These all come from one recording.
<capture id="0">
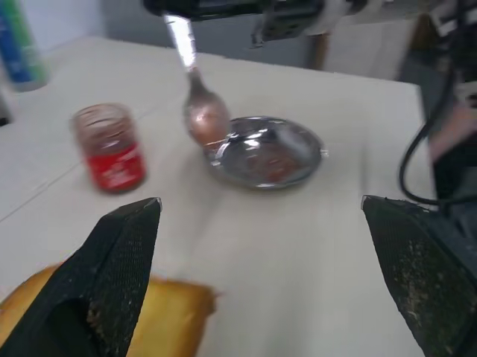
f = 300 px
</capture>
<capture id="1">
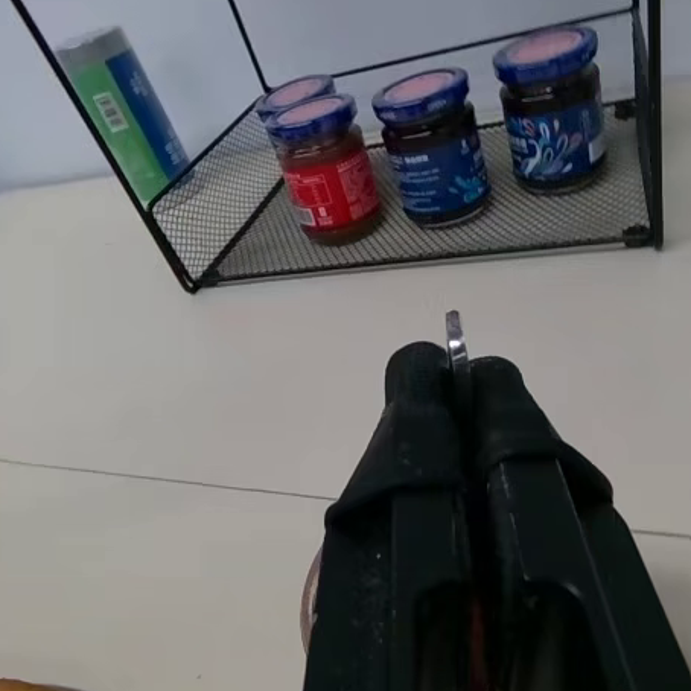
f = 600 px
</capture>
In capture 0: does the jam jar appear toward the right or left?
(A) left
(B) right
(A)
